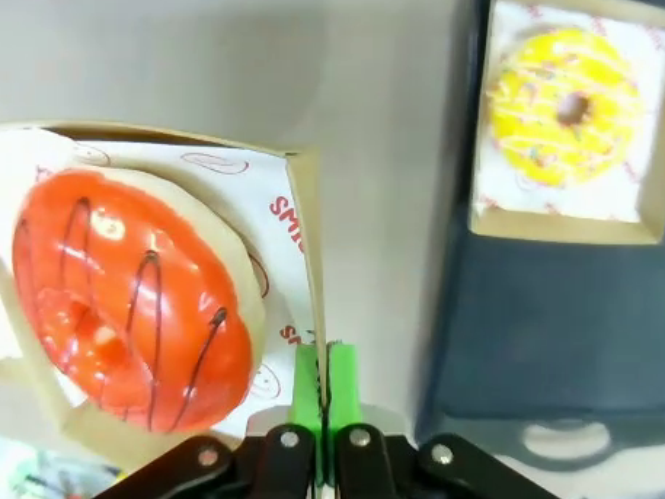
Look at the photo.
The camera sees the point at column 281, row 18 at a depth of 11.6 inches.
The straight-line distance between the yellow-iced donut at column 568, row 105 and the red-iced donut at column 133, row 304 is 9.9 inches.
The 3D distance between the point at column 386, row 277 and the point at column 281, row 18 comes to 7.4 inches.
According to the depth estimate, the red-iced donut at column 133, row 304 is 4.8 inches from the camera.
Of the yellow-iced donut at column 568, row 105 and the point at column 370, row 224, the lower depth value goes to the yellow-iced donut at column 568, row 105.
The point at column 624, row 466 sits 17.9 inches from the camera.
